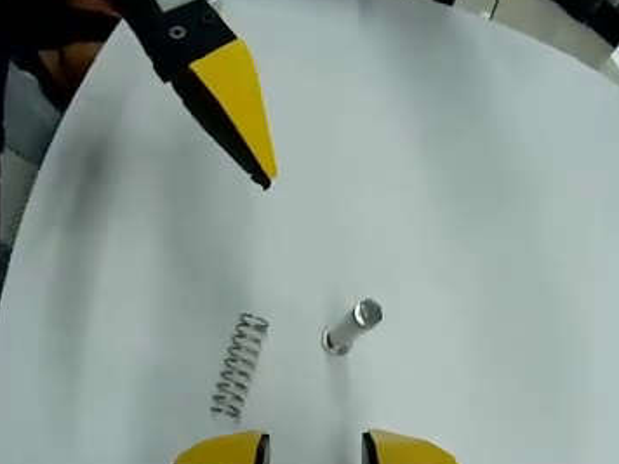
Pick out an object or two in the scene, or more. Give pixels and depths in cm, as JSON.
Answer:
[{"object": "bare pin", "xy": [353, 329], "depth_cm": 14.4}, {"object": "loose spring", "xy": [240, 364], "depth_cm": 17.0}]

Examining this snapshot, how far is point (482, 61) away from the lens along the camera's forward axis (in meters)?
0.355

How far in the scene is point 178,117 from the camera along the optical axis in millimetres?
243

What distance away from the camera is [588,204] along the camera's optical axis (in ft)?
0.916

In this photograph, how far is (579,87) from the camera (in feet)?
1.315

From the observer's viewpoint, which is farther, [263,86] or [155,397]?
[263,86]

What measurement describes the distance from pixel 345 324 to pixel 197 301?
81 millimetres

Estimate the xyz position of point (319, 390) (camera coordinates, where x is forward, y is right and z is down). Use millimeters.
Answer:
(171, 5, 78)

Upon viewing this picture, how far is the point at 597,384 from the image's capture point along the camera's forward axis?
19.3 centimetres

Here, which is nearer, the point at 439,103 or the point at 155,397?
the point at 155,397

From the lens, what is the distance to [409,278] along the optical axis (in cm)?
20.9

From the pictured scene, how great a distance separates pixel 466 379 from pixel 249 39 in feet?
1.042

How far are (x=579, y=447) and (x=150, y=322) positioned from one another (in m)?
0.286

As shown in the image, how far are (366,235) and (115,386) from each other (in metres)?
0.163

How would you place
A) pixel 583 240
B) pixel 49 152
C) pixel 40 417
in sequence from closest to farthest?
pixel 40 417 → pixel 49 152 → pixel 583 240

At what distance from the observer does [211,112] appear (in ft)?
0.426

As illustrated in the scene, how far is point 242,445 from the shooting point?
0.294 ft

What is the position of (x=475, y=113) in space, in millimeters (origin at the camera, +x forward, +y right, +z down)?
(300, 149, -111)
